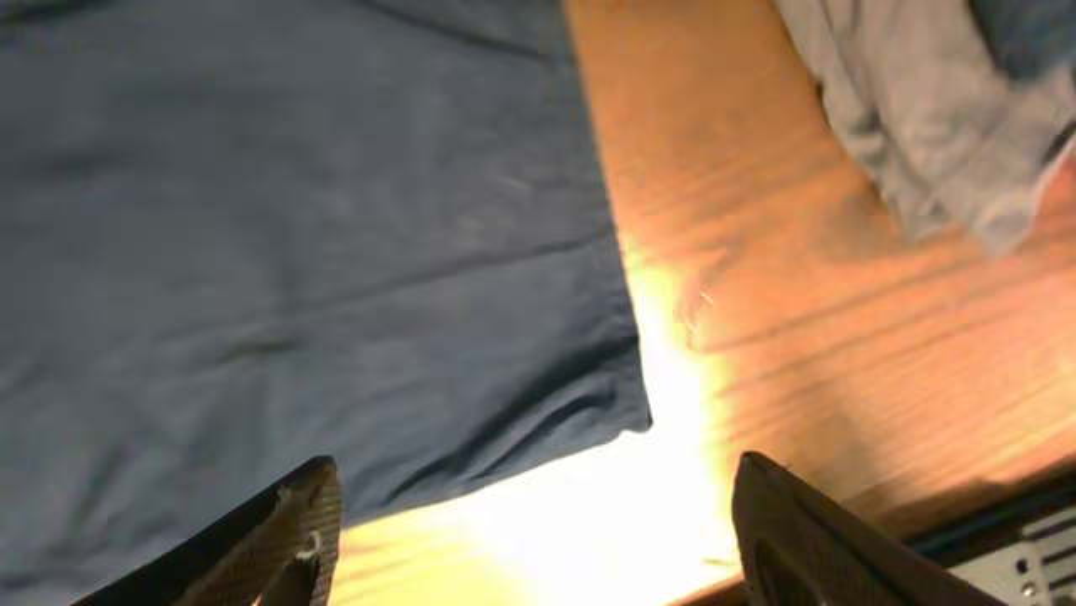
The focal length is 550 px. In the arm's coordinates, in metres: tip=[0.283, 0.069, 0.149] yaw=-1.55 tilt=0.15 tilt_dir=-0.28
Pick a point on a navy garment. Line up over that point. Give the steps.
Navy garment: pixel (1029, 27)
Where the gripper would land: (519, 273)
Error right in the image ≈ 0.182 m
Error up in the image ≈ 0.098 m
Image right, in the arm's axes = (cos(yaw), sin(yaw)) = (cos(-1.55), sin(-1.55)) = (0.021, -1.000)
Image up, in the arm's axes = (-sin(yaw), cos(yaw)) = (1.000, 0.021)
Move = error right × image right + error up × image up = 0.182 × (0.021, -1.000) + 0.098 × (1.000, 0.021) = (0.102, -0.180) m
New position = tip + move = (0.283, 0.069) + (0.102, -0.180) = (0.385, -0.111) m
Distance to move = √(0.102² + (-0.180)²) = 0.207 m
Lined up to begin with (within 0.02 m)? 0.207 ≥ 0.02, so no
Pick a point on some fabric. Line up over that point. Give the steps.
Fabric: pixel (311, 275)
Where the gripper would land: (519, 273)
Error right in the image ≈ -0.096 m
Error up in the image ≈ 0.000 m
Image right, in the arm's axes = (cos(yaw), sin(yaw)) = (cos(-1.55), sin(-1.55)) = (0.021, -1.000)
Image up, in the arm's axes = (-sin(yaw), cos(yaw)) = (1.000, 0.021)
Move = error right × image right + error up × image up = -0.096 × (0.021, -1.000) + 0.000 × (1.000, 0.021) = (-0.002, 0.096) m
New position = tip + move = (0.283, 0.069) + (-0.002, 0.096) = (0.281, 0.165) m
Distance to move = √((-0.002)² + 0.096²) = 0.096 m
Lined up to begin with (within 0.02 m)? 0.096 ≥ 0.02, so no
